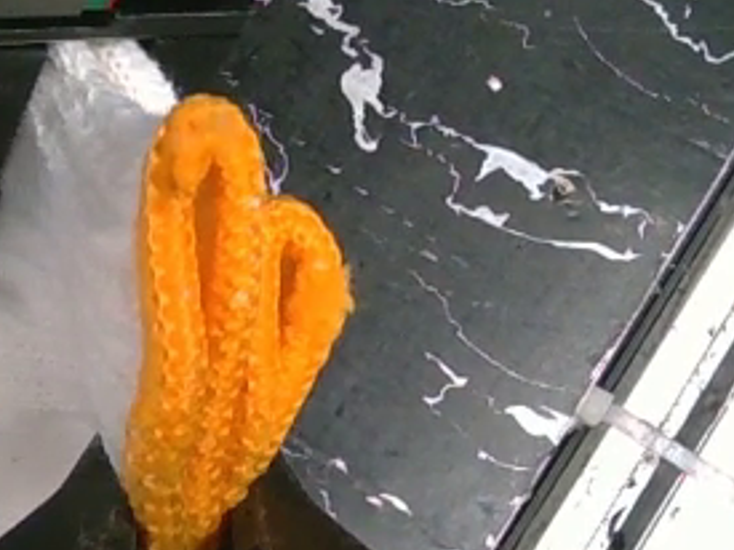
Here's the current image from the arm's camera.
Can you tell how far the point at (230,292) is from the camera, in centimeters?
~10.5 cm
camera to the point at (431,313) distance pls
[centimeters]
~23.8 cm
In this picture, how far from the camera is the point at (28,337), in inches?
~7.5 in
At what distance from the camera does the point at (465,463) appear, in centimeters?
~23.3 cm
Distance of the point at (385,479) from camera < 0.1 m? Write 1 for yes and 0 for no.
0
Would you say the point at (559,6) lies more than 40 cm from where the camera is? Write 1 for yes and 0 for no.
0
